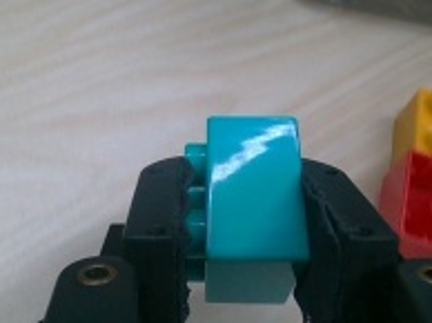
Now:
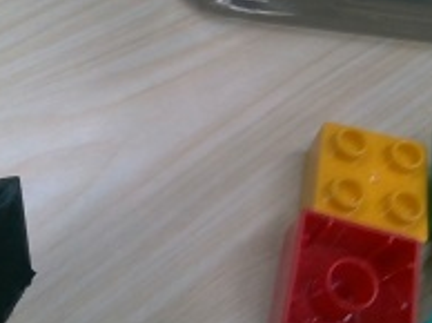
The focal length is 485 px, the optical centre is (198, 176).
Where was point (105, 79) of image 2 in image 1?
[224, 45]
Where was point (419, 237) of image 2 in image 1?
out of view
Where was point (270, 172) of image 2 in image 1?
[366, 131]
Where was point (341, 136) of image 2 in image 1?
out of view
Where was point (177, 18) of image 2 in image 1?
[282, 3]
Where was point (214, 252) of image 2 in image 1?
hidden
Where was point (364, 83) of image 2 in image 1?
out of view
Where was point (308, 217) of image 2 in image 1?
[414, 156]
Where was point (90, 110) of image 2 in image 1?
[212, 68]
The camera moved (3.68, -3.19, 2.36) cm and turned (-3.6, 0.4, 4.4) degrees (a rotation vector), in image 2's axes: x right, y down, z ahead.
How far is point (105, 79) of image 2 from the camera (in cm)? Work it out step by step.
In image 1: (224, 45)
Lens distortion: small
Without the rotation = (224, 45) rotated by (3.6, -0.4, -4.4) degrees = (210, 10)
Shift in x = 210 - 105 = 105 px
Pixels from centre = 210 - 198 = 12 px
Depth = (focal length * move right - pixels from centre * move ahead) / shift = (485 * 3.68 - 12 * 2.36) / 105 = (1784.8 - 28.32) / 105 = 1756.48 / 105 = 16.7 cm
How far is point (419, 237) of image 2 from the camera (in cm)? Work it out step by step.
In image 1: out of view, so can't triangulate
Depth ~ 13.0 cm
